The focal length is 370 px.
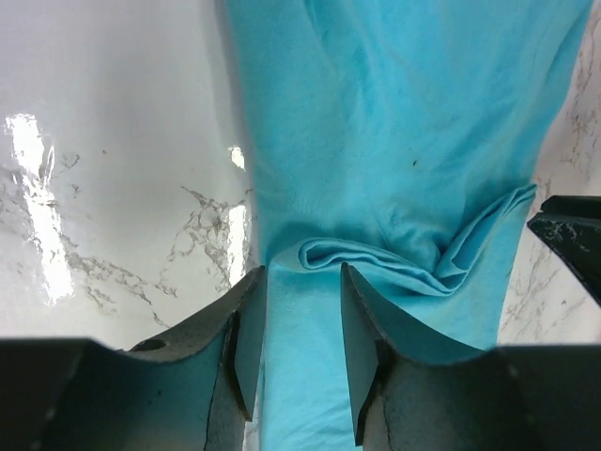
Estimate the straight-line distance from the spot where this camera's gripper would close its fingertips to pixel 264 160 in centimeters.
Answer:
5.2

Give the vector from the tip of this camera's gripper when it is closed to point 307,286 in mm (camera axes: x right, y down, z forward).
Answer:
(3, 13, 46)

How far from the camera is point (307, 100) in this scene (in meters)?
0.156

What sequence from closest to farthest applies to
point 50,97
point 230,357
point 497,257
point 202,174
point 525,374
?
point 525,374, point 230,357, point 50,97, point 202,174, point 497,257

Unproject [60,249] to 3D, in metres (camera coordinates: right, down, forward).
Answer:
(-0.101, 0.009, 0.150)

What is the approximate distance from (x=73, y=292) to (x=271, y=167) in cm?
10.2

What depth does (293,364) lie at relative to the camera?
0.712 ft

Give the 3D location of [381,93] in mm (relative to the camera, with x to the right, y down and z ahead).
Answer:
(36, -63, 174)

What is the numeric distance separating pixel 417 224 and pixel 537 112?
109 millimetres

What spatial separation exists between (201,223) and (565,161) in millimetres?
277

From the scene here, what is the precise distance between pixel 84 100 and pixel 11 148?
31mm

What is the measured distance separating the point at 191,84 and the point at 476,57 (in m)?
0.149

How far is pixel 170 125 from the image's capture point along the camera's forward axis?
150 mm

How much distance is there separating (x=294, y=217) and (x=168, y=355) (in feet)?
0.397

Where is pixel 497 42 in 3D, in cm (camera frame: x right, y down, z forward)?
(10.3, -9.9, 19.6)

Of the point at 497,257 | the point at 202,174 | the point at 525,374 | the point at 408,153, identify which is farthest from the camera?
the point at 497,257

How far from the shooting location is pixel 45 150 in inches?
5.29

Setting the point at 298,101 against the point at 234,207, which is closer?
the point at 298,101

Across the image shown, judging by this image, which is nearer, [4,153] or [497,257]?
[4,153]

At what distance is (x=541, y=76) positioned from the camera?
0.702 feet

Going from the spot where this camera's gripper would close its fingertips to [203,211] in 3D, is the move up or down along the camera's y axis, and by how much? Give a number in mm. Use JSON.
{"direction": "up", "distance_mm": 26}

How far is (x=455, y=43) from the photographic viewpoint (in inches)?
7.31

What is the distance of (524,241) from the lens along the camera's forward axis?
0.300 metres

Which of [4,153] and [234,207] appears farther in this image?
[234,207]

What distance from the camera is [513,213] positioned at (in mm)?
254

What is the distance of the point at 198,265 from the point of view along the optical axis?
180mm

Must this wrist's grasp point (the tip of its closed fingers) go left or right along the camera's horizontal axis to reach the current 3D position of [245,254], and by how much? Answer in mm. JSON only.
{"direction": "left", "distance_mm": 29}
